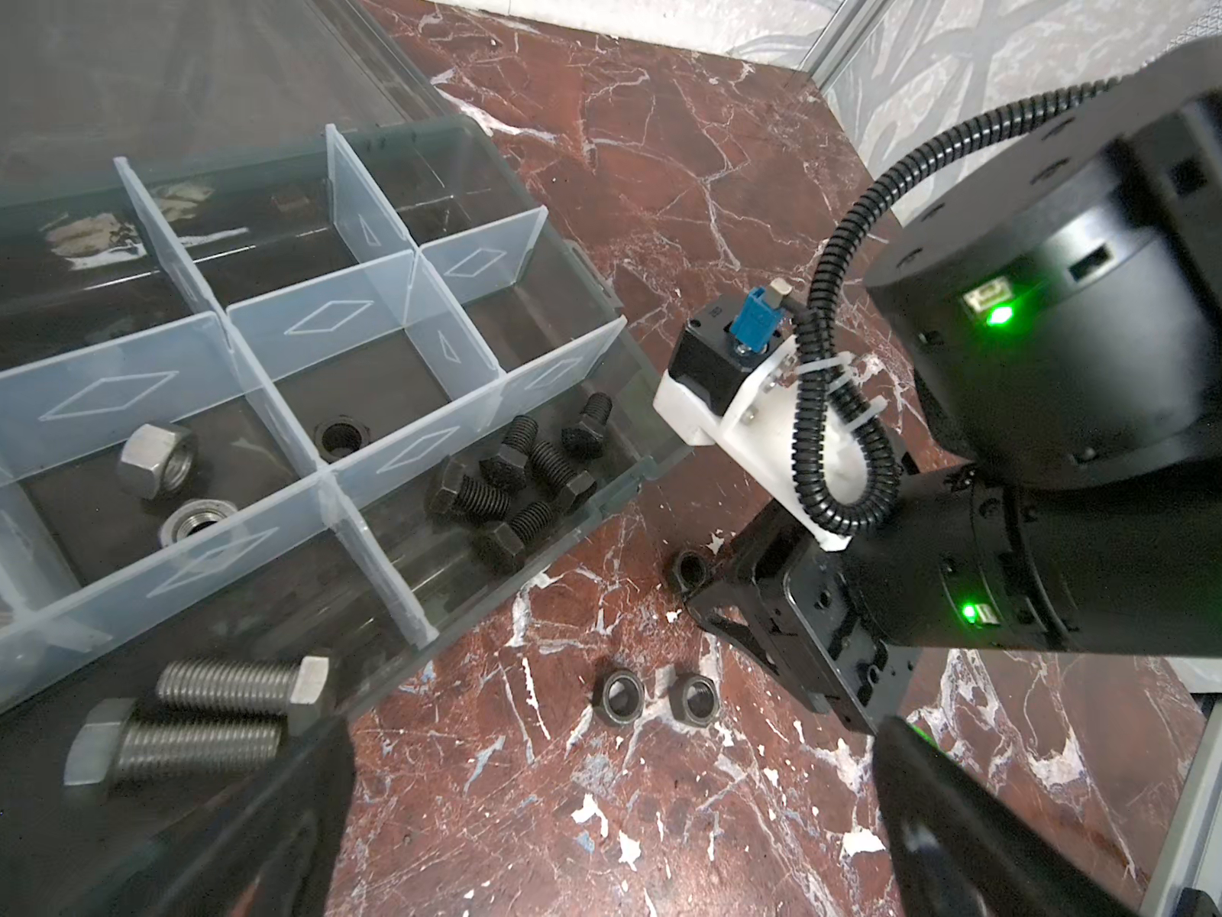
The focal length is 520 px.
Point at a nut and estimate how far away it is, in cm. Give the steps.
Location: (160, 450)
Edges: (145, 499), (167, 424)
Size in the image = √((167 - 145)² + (499 - 424)²) = 78 px
True size ≈ 2.5 cm
Distance from the camera = focal length · true size / size in the image = 520 · 2.5 / 78 = 16.7 cm
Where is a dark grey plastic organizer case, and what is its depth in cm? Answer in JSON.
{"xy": [353, 275], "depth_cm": 19.8}
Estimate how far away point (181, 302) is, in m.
0.218
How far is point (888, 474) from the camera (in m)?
0.161
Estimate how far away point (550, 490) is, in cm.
25.2
